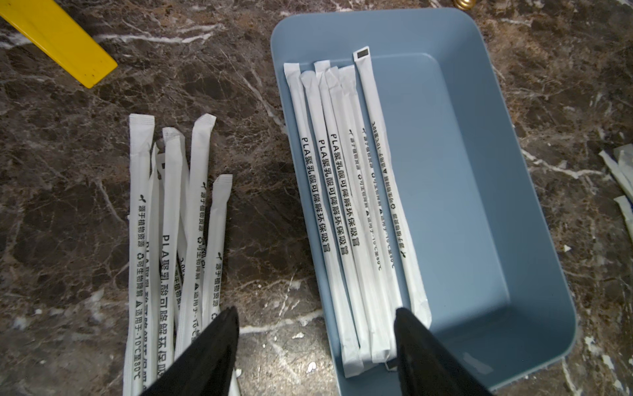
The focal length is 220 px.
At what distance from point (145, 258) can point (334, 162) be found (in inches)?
6.02

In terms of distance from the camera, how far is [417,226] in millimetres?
197

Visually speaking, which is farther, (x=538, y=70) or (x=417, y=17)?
(x=538, y=70)

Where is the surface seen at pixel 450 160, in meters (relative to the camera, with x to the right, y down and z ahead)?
(0.135, -0.028, 0.214)

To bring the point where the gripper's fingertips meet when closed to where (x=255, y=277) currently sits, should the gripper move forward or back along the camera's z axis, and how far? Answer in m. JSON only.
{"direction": "forward", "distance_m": 0.075}

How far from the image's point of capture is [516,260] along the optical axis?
0.643ft

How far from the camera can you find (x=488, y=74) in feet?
0.639

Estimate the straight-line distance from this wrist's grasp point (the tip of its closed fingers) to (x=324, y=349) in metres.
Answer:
0.098

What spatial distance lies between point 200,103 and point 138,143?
5.6 centimetres

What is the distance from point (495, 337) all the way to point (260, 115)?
0.851ft

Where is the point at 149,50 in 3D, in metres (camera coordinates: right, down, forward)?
(-0.137, -0.112, 0.188)

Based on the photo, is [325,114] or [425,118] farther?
[425,118]

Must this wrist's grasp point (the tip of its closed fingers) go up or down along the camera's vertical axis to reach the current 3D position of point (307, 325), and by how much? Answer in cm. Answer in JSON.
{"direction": "down", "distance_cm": 4.6}

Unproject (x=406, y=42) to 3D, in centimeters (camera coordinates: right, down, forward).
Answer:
(9.3, -13.6, 21.6)

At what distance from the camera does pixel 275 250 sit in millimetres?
176

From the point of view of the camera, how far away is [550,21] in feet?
0.897

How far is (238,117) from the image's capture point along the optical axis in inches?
7.49

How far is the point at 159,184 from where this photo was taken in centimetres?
15.9

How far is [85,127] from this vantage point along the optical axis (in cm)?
17.0

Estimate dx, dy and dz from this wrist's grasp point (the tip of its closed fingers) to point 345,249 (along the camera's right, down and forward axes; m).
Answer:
(0.027, -0.007, 0.082)

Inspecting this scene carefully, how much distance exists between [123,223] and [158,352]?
8.7cm

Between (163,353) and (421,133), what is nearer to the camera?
(163,353)

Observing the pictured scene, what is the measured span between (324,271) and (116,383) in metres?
0.155

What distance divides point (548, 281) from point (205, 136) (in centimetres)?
29.2

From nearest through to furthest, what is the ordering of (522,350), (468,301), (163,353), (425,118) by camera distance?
(163,353) → (522,350) → (468,301) → (425,118)

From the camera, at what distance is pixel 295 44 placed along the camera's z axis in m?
0.186

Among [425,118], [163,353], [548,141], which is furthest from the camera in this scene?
[548,141]
